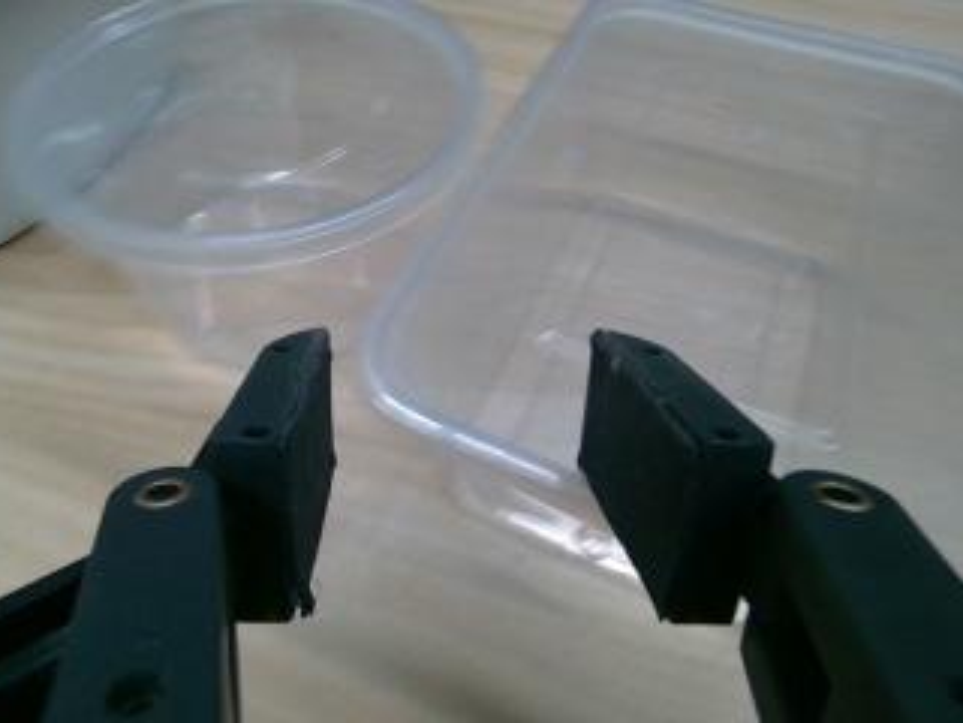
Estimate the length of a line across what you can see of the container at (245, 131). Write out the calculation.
Physical size ≈ 15.1 cm
Edges: (19, 180), (446, 180)
Size in pixels = 446 − 19 = 427 px
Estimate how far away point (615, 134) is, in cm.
26.6
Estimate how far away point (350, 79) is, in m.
0.290
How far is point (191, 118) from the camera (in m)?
0.273
